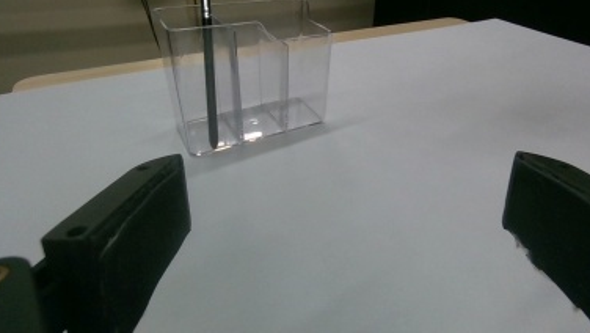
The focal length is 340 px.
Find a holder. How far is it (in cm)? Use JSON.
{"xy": [262, 49], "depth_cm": 25.0}
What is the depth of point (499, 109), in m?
0.36
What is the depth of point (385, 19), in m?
1.47
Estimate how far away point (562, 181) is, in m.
0.07
